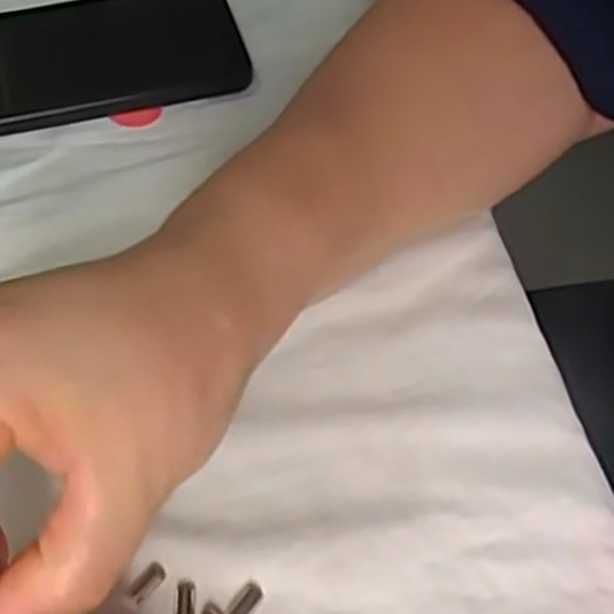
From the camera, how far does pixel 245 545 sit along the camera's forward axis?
261mm

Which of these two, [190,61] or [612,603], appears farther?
[190,61]

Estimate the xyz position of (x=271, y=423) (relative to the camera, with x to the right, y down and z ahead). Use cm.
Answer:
(-1.2, 3.8, 28.4)

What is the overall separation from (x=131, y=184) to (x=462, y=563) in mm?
193

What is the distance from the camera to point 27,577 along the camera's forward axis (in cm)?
18.7

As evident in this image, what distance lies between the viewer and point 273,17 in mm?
419

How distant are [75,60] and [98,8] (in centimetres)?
2.9

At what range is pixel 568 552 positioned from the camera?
0.263 meters

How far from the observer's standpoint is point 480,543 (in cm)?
26.4

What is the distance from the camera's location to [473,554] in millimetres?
262

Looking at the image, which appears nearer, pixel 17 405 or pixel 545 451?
pixel 17 405

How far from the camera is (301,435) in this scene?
0.926ft

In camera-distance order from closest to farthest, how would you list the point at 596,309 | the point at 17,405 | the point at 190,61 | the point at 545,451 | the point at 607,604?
the point at 17,405 → the point at 607,604 → the point at 545,451 → the point at 190,61 → the point at 596,309

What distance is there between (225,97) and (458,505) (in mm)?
207

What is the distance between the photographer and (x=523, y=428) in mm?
286

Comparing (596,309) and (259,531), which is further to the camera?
(596,309)

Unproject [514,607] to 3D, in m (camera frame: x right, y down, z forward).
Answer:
(0.057, 0.084, 0.254)

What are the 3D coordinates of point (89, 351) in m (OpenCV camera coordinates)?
(-0.048, 0.010, 0.185)

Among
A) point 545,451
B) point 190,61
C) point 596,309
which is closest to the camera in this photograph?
point 545,451

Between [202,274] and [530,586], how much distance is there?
0.134 m

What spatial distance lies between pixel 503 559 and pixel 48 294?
0.155 metres

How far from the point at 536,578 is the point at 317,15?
280 mm

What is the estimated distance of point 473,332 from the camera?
1.010ft
